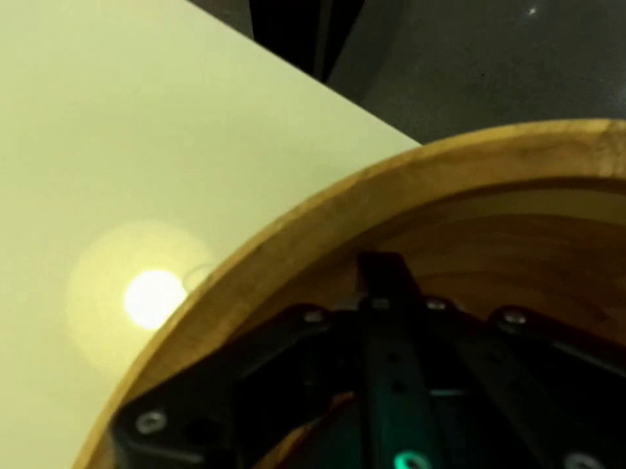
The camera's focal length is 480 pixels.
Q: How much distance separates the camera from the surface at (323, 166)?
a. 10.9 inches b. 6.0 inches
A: a
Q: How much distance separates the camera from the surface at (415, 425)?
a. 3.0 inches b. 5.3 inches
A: a
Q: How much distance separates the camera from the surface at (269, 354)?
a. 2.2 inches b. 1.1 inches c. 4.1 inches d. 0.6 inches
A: c
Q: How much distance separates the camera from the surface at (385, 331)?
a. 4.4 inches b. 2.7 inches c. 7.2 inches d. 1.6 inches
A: a
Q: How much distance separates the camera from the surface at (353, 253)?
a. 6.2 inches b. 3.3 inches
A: a
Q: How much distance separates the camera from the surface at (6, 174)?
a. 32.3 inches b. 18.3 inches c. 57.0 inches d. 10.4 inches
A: d
